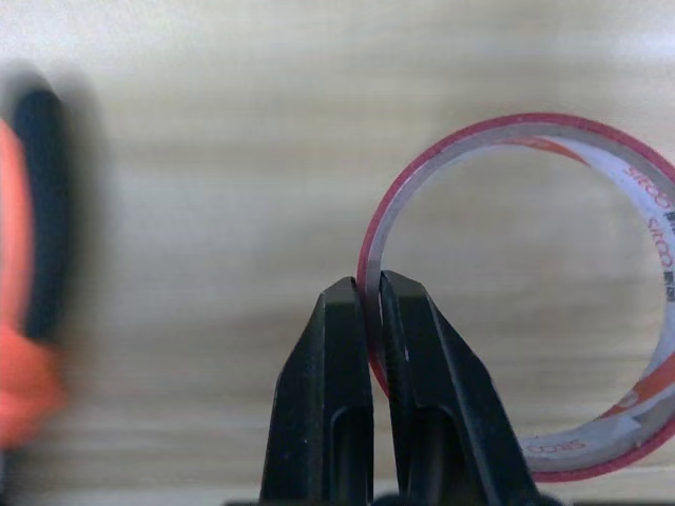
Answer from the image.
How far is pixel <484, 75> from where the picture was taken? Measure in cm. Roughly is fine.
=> 13 cm from the camera.
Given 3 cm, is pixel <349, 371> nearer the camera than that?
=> No
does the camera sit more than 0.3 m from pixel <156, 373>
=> No
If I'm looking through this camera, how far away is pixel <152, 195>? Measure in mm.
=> The depth is 133 mm.
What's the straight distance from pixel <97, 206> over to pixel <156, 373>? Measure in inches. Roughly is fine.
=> Somewhere around 2 in.
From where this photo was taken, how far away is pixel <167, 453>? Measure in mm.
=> That's 125 mm.
